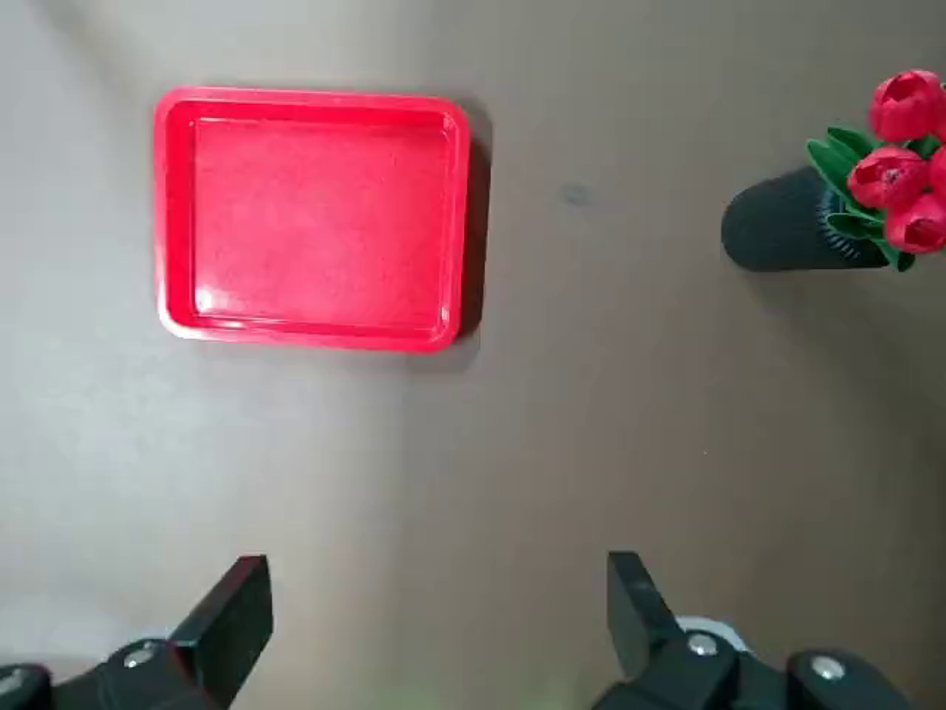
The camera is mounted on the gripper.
Not the length, the width: how wide is the red tray at (311, 219), in m? Roughly is fine.
Answer: 0.35m
please estimate depth for the red tray at (311, 219)
(in m) Roughly is fine.
Answer: 0.63m
